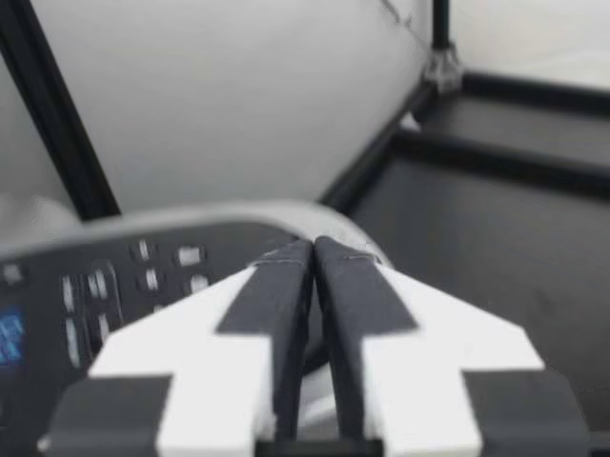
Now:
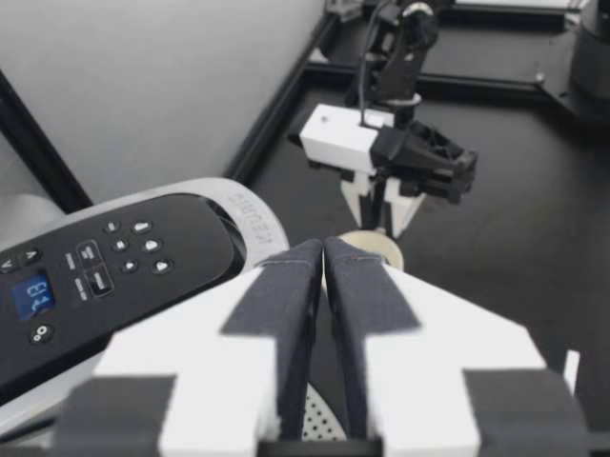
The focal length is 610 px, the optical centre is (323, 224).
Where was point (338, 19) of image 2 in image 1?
[435, 88]
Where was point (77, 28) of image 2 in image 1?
[153, 24]
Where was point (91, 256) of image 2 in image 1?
[102, 292]
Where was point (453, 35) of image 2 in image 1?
[566, 121]
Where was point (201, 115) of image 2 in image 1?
[274, 161]
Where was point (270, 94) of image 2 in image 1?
[351, 155]
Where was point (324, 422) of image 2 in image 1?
out of view
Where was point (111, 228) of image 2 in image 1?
[144, 255]
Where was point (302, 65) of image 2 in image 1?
[391, 129]
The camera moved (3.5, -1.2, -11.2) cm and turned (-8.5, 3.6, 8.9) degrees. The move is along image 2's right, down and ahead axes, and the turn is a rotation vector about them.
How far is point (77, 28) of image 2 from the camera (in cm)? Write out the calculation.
Same point in image 1: (153, 24)
Lens distortion: small
With the camera's turn undone = (153, 24) rotated by (8.5, -3.6, -8.9) degrees = (60, -52)
Disparity in y = -52 − 28 = -80 px
Pixels from centre = -52 − 224 = -276 px
Depth = (focal length × move down − pixels from centre × move ahead) ÷ disparity = (610 × (-1.2) − (-276) × (-11.2)) ÷ (-80) = (-732 − 3091.2) ÷ (-80) = -3823.2 ÷ (-80) = 47.8 cm
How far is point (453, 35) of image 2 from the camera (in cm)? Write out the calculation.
Same point in image 1: (566, 121)
Lens distortion: small
With the camera's turn undone = (566, 121) rotated by (8.5, -3.6, -8.9) degrees = (506, -6)
Disparity in x = 506 − 453 = 53 px
Pixels from centre = 506 − 323 = 183 px
Depth = (focal length × move right − pixels from centre × move ahead) ÷ disparity = (610 × 3.5 − 183 × (-11.2)) ÷ 53 = (2135 − (-2049.6)) ÷ 53 = 4184.6 ÷ 53 = 79.0 cm
